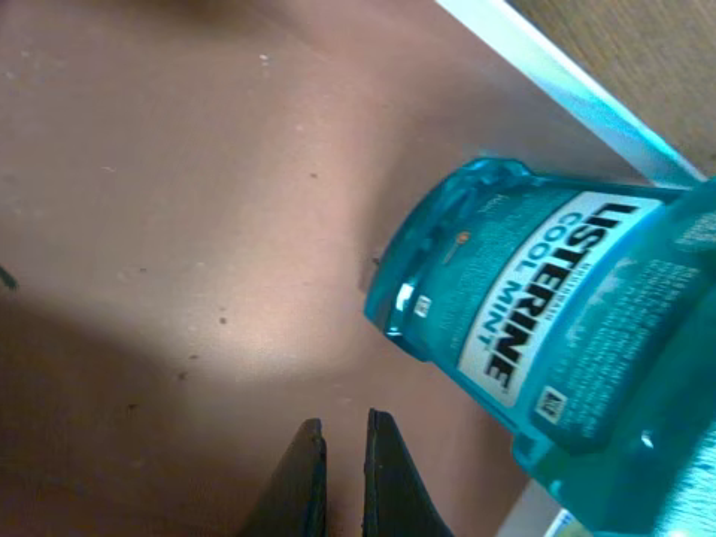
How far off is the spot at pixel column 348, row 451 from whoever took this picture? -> 21.4 centimeters.
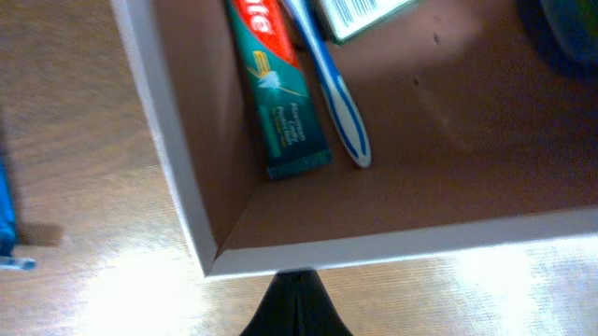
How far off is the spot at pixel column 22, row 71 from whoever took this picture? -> 16.8 centimeters.
